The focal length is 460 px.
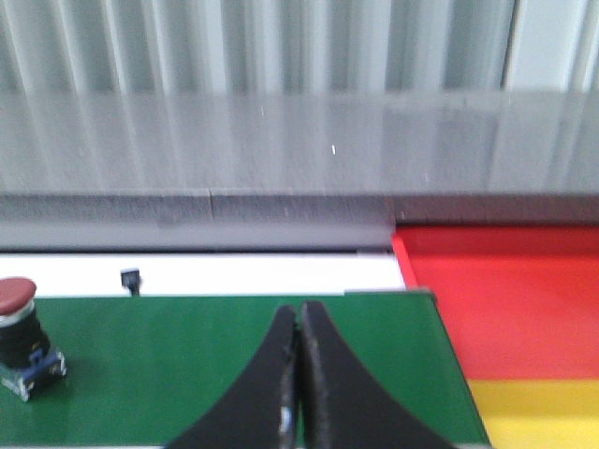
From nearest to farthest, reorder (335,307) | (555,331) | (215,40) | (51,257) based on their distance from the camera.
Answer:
(335,307) → (555,331) → (51,257) → (215,40)

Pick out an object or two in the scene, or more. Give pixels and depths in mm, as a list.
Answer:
- red tray (505,299): 491 mm
- red button (14,295): 286 mm
- yellow tray (543,412): 356 mm

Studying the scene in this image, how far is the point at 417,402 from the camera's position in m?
0.294

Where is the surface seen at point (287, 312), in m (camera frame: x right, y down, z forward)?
(-0.002, 0.023, 0.106)

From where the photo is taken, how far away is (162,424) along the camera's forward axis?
28.6 cm

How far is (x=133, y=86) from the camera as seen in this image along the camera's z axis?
994mm

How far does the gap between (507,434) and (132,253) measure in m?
0.466

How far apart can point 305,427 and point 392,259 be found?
49.1cm

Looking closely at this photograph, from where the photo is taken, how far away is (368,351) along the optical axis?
336mm

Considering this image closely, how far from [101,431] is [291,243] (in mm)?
343

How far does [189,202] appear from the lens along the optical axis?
0.545 metres

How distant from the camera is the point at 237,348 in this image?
1.125 feet

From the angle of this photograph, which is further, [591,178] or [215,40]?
[215,40]

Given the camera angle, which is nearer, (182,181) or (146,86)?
(182,181)

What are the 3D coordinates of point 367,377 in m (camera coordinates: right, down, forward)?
(0.012, 0.028, 0.079)

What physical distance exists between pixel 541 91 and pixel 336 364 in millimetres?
1044

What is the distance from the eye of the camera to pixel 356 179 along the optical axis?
1.851 ft

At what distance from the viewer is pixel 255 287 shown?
0.527m
